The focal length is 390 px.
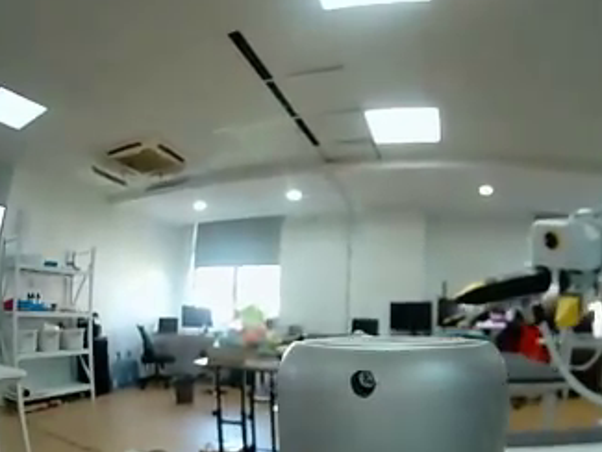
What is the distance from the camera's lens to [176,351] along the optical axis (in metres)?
5.096

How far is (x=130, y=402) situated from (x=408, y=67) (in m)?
4.237

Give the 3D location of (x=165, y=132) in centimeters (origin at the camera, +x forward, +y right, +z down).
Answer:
(354.7, -131.3, -92.3)

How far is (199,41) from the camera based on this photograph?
2.325m

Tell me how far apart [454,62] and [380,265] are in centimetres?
306.1

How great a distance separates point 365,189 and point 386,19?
106.76 inches

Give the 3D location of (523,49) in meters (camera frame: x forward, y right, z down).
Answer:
(2.051, 1.297, -1.220)

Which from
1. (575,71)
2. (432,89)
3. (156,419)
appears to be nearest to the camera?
(575,71)

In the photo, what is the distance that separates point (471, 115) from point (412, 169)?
1099 mm

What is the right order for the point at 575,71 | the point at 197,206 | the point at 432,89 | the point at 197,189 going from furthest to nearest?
the point at 197,206, the point at 197,189, the point at 432,89, the point at 575,71

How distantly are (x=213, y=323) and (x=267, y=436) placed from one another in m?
2.752

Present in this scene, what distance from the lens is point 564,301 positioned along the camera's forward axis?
33.7 centimetres

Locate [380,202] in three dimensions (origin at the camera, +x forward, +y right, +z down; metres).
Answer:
(5.037, 1.018, -0.309)

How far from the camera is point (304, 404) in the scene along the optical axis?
72 mm

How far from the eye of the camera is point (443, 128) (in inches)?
129.48

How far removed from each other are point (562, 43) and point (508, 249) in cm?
322.0

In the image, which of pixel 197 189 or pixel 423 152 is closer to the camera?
pixel 423 152

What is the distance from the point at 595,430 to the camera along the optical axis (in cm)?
49.1

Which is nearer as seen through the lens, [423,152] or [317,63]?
[317,63]

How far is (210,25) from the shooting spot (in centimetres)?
217.3

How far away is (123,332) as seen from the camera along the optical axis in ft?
15.981

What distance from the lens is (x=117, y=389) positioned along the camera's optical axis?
450.7 centimetres
